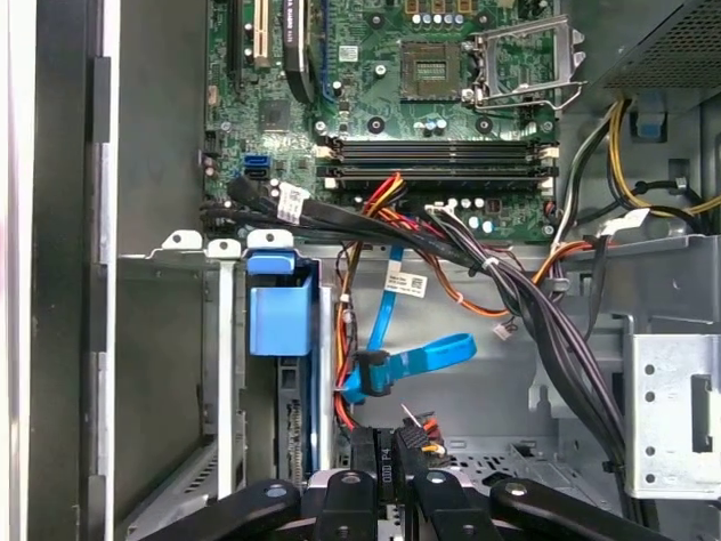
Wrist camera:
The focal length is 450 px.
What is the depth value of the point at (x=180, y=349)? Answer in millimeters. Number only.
283
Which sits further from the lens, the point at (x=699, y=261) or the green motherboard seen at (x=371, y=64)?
green motherboard seen at (x=371, y=64)
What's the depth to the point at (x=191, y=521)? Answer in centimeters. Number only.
9.4
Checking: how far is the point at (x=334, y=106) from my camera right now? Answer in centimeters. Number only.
31.8
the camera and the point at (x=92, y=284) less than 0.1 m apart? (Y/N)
N.
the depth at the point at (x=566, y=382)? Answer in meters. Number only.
0.203
